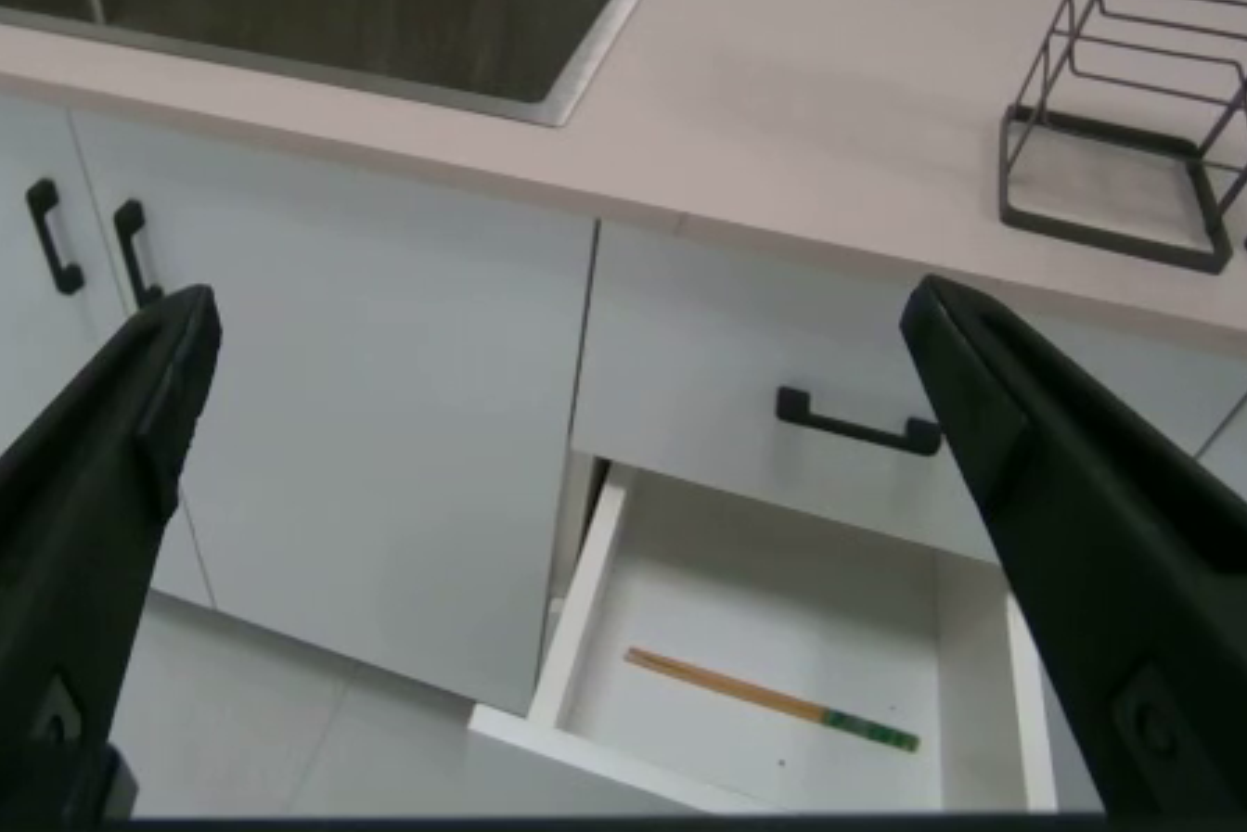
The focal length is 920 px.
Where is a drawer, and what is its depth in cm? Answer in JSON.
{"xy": [814, 608], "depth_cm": 81.4}
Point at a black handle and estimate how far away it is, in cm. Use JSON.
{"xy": [917, 441], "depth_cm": 58.0}
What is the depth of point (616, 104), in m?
0.630
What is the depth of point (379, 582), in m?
0.890
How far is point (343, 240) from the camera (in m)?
0.635
